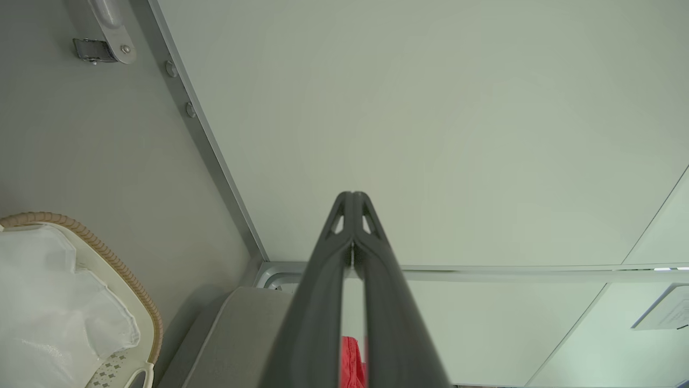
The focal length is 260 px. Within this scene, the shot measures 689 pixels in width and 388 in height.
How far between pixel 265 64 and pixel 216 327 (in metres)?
0.604

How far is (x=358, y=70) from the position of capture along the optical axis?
522mm

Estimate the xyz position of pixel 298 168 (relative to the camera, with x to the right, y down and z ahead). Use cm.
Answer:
(-12.0, -4.1, 67.2)

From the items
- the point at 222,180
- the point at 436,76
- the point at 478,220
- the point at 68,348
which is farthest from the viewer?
the point at 222,180

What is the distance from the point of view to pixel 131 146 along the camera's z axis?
1.667 feet

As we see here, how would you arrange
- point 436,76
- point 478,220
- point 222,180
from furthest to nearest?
point 222,180 > point 478,220 > point 436,76

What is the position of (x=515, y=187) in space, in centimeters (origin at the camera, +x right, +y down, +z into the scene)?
(40.6, 0.7, 61.4)

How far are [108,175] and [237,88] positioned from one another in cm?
30.0

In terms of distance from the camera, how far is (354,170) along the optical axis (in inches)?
25.85

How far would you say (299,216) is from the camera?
2.524ft

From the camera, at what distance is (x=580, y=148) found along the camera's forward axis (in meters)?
0.537

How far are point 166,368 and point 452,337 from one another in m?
0.983

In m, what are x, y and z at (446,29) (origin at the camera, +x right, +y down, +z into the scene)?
(0.179, -0.274, 0.457)

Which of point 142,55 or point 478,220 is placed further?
point 478,220

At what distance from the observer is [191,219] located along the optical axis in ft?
2.165

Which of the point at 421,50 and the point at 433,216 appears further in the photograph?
the point at 433,216

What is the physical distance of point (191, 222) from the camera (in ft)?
2.175

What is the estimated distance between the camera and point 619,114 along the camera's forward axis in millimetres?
487

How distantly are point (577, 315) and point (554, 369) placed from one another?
0.425m

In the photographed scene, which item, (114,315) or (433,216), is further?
(433,216)

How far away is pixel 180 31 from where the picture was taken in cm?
51.4

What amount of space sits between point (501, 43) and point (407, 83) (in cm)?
17.3

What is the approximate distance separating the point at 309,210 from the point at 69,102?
21.15 inches
